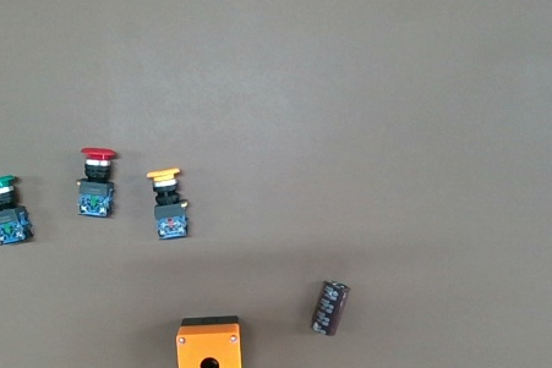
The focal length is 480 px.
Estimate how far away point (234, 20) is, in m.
0.533
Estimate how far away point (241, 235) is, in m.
0.576
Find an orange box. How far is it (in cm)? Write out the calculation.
Position in the image: (207, 340)
Edge pixels: (178, 359), (240, 356)
Size in the image = √((240 − 178)² + (359 − 356)²) = 62 px
Actual size ≈ 7.1 cm
Distance = focal length × actual size / size in the image = 480 × 7.1 / 62 = 55.0 cm
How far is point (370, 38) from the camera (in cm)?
53.4
